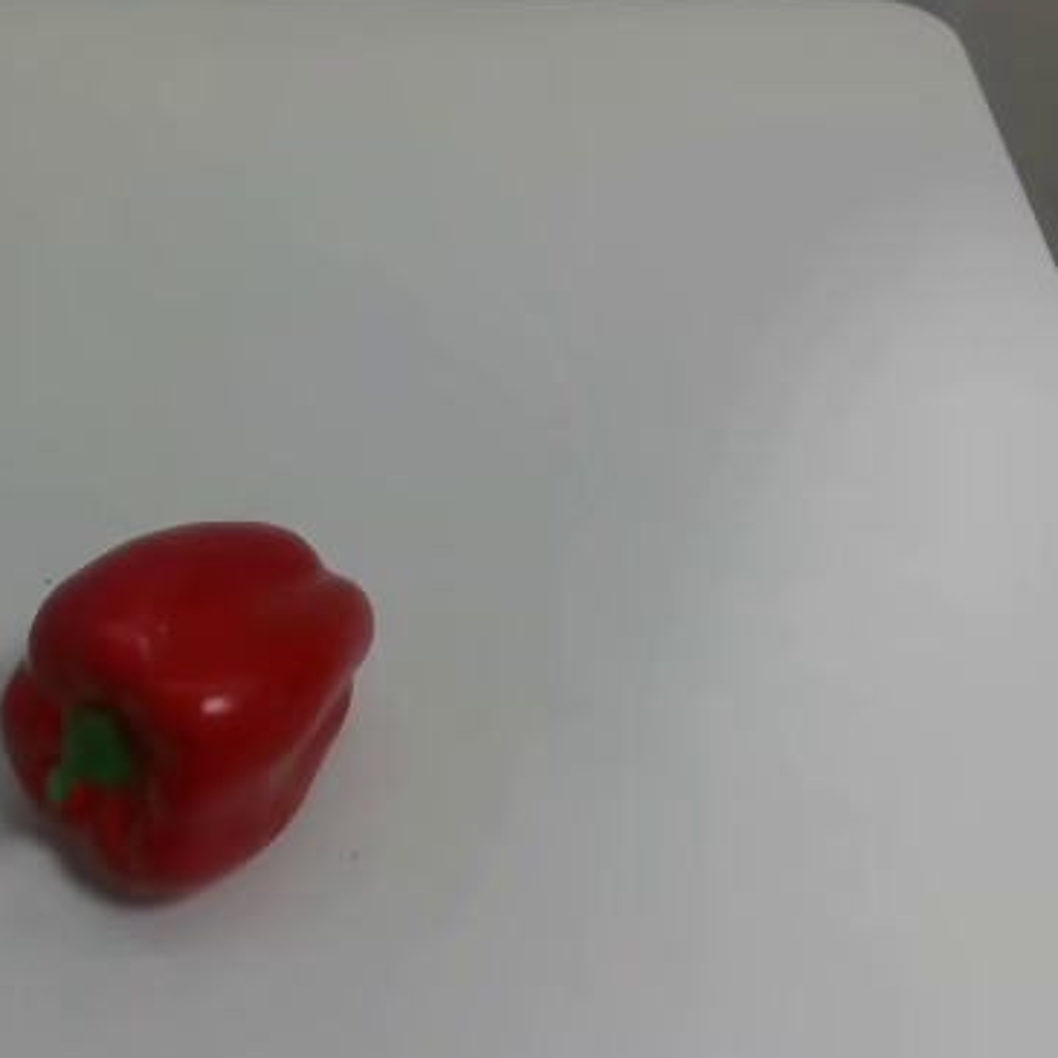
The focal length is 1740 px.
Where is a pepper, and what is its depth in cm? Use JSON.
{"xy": [178, 691], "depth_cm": 37.3}
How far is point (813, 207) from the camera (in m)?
0.60
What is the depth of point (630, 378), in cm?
54.2
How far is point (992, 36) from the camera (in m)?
0.71
